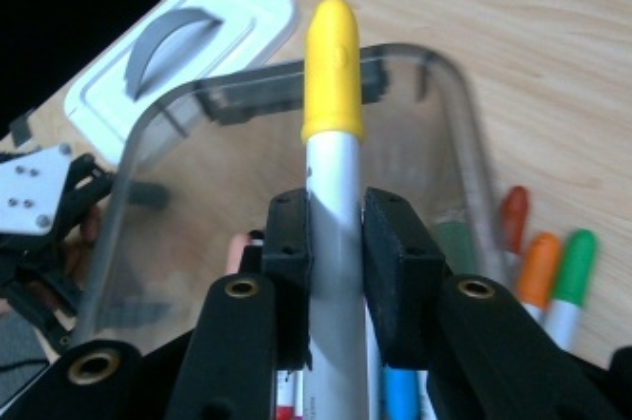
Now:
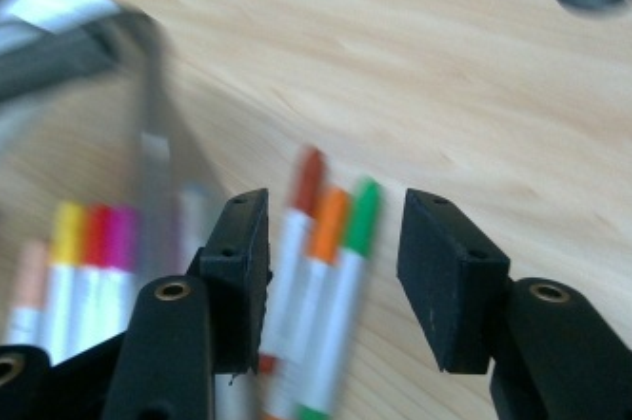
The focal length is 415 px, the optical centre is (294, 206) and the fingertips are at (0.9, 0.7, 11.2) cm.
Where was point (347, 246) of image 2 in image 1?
[562, 297]
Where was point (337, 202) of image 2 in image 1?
[551, 249]
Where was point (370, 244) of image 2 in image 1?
[583, 296]
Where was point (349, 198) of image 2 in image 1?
[561, 247]
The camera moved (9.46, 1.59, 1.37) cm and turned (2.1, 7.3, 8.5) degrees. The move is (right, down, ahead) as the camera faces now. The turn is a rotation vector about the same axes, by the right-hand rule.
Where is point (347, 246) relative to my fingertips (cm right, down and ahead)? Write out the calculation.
In image 1: (562, 297)
Lens distortion: small
Without the rotation = (562, 297) rotated by (-2.1, -7.3, -8.5) degrees = (505, 272)
Parallax in x = 505 - 347 = 158 px
Pixels from centre = 505 - 294 = 211 px
Depth = (focal length × move right - pixels from centre × move ahead) / parallax = (415 × 9.46 - 211 × 1.37) / 158 = (3925.9 - 289.07) / 158 = 3636.83 / 158 = 23.0 cm
Right of the camera = (x - centre x) × depth / focal length = (347 - 294) × 23.0 / 415 = 2.9 cm
Down from the camera = (y - centre y) × depth / focal length = (246 - 206) × 23.0 / 415 = 2.2 cm
Offset = (right, down, depth) - fingertips = (2.9, 2.2, 23.0) - (0.9, 0.7, 11.2) = (2.0, 1.5, 11.8) cm
Would closing now pinch that exact spot? no
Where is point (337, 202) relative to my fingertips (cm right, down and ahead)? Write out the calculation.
In image 1: (551, 249)
Lens distortion: small
Without the rotation = (551, 249) rotated by (-2.1, -7.3, -8.5) degrees = (488, 229)
Parallax in x = 488 - 337 = 151 px
Pixels from centre = 488 - 294 = 194 px
Depth = (focal length × move right - pixels from centre × move ahead) / parallax = (415 × 9.46 - 194 × 1.37) / 151 = (3925.9 - 265.78) / 151 = 3660.12 / 151 = 24.2 cm
Right of the camera = (x - centre x) × depth / focal length = (337 - 294) × 24.2 / 415 = 2.5 cm
Down from the camera = (y - centre y) × depth / focal length = (202 - 206) × 24.2 / 415 = -0.2 cm
Offset = (right, down, depth) - fingertips = (2.5, -0.2, 24.2) - (0.9, 0.7, 11.2) = (1.6, -0.9, 13.0) cm
Would closing now pinch that exact spot? no
